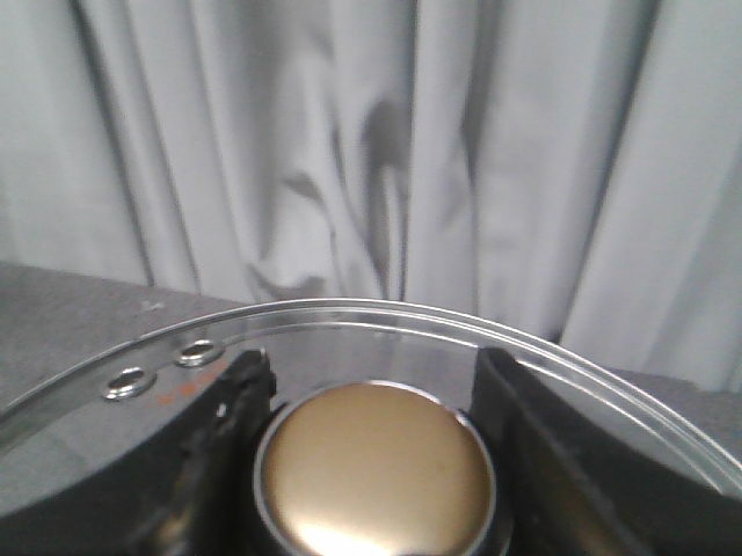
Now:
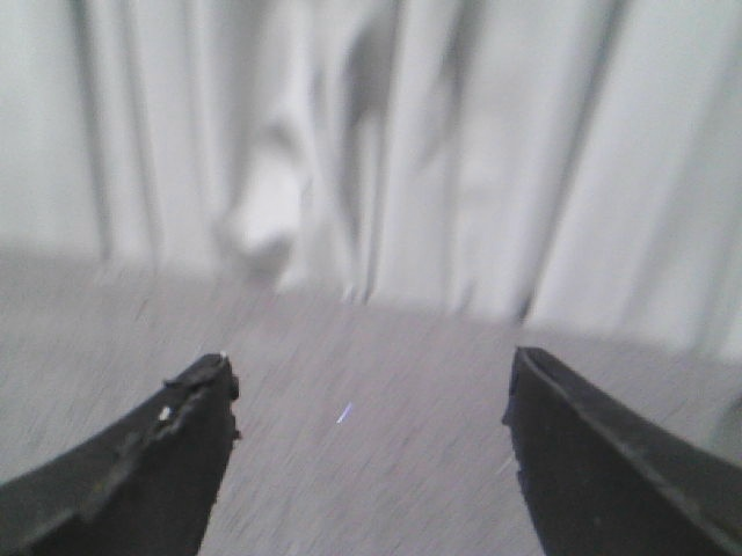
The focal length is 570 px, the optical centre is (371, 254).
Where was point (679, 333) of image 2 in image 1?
[706, 379]
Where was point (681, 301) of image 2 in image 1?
[708, 351]
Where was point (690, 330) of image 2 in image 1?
[716, 377]
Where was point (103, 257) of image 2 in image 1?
[147, 286]
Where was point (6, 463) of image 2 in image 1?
hidden
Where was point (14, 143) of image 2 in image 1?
[58, 179]
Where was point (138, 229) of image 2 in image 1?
[179, 261]
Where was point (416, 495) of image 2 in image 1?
out of view
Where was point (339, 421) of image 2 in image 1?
hidden
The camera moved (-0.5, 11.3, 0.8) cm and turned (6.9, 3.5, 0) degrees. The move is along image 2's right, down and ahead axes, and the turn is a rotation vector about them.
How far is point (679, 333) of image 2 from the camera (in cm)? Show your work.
In image 1: (706, 379)
Lens distortion: small
Without the rotation = (706, 379) rotated by (-6.9, -3.5, 0) degrees = (671, 448)
Disparity in y = 448 − 333 = 115 px
Pixels from centre = 448 − 254 = 194 px
Depth = (focal length × move down − pixels from centre × move ahead) ÷ disparity = (570 × 11.3 − 194 × 0.8) ÷ 115 = (6441 − 155.2) ÷ 115 = 6285.8 ÷ 115 = 54.7 cm
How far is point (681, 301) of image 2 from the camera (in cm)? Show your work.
In image 1: (708, 351)
Lens distortion: small
Without the rotation = (708, 351) rotated by (-6.9, -3.5, 0) degrees = (671, 419)
Disparity in y = 419 − 301 = 118 px
Pixels from centre = 419 − 254 = 165 px
Depth = (focal length × move down − pixels from centre × move ahead) ÷ disparity = (570 × 11.3 − 165 × 0.8) ÷ 118 = (6441 − 132) ÷ 118 = 6309 ÷ 118 = 53.5 cm
